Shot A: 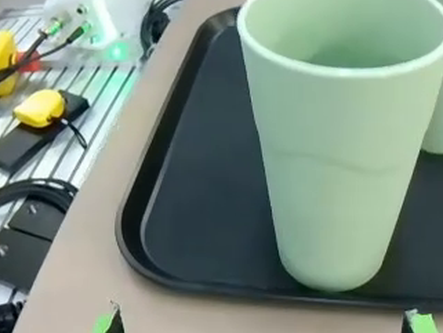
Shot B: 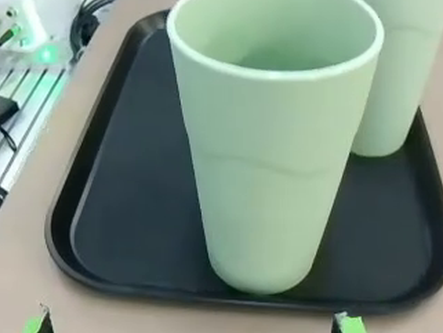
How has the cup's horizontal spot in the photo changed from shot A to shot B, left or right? left
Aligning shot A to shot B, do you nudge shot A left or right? left
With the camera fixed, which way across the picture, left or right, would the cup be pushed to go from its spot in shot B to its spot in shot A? right
